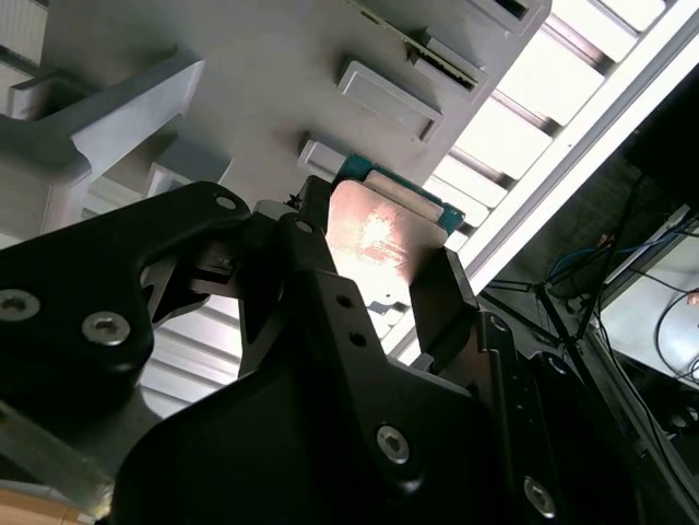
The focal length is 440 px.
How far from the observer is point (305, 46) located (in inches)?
8.80

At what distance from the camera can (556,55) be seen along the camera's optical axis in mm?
228

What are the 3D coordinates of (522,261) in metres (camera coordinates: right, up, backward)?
(0.534, -0.005, -1.320)

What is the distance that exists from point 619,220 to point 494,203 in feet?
3.811

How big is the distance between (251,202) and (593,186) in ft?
3.834

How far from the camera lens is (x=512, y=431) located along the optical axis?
0.077 m

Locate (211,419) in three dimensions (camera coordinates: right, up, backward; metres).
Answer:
(-0.019, -0.022, -0.061)

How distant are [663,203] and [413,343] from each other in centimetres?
109.1

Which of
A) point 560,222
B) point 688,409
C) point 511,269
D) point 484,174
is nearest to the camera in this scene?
point 484,174

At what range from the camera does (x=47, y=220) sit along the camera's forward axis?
0.407ft

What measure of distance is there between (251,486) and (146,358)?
24 millimetres

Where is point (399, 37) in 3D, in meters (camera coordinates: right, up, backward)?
(0.026, 0.113, -0.219)

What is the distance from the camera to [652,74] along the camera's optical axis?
233 mm

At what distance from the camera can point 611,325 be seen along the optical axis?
127.7cm

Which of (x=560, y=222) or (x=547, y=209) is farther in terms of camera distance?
(x=560, y=222)

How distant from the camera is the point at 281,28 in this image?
0.719ft

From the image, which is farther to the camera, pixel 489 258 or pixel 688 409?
pixel 688 409

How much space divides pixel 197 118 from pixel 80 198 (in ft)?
0.432

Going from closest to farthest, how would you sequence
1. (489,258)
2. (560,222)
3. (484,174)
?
1. (484,174)
2. (489,258)
3. (560,222)

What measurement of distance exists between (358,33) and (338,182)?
12.4 cm

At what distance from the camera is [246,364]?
0.326 ft

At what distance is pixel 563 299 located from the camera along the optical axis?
129.5 centimetres

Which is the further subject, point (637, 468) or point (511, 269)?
point (511, 269)
